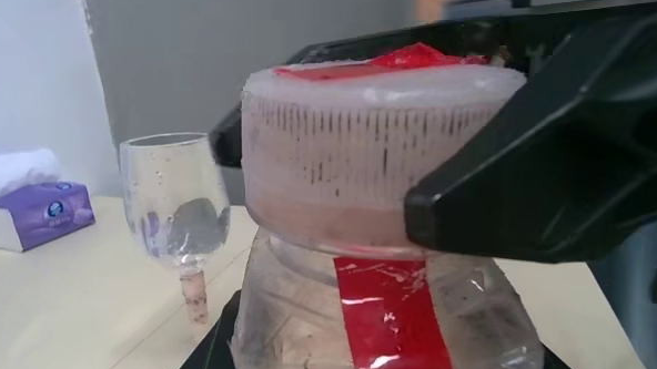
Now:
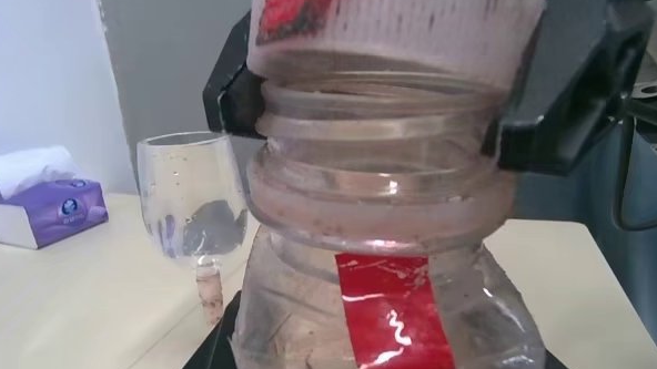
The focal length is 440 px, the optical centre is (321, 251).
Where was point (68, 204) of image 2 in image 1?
[54, 206]
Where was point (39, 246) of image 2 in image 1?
[25, 249]
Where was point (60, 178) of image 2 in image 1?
[46, 181]
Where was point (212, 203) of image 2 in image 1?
[194, 201]
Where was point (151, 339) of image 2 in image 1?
[137, 338]
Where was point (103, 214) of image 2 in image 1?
[90, 217]
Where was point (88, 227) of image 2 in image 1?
[74, 230]
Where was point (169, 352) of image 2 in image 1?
[154, 351]
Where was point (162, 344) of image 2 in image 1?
[148, 342]
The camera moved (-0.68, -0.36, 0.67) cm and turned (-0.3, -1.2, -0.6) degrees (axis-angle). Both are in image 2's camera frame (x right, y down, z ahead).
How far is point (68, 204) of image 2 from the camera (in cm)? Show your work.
Match in image 1: (54, 206)
Lens distortion: small
Corrected for the turn = (54, 206) rotated by (0.3, 1.2, 0.6) degrees = (67, 202)
Shift in y = 202 - 204 = -2 px, too small to triangulate
Depth ~ 58.0 cm
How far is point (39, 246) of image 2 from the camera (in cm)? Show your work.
Match in image 1: (25, 249)
Lens distortion: small
Corrected for the turn = (25, 249) rotated by (0.3, 1.2, 0.6) degrees = (38, 244)
Shift in y = 244 - 246 = -2 px, too small to triangulate
Depth ~ 55.4 cm
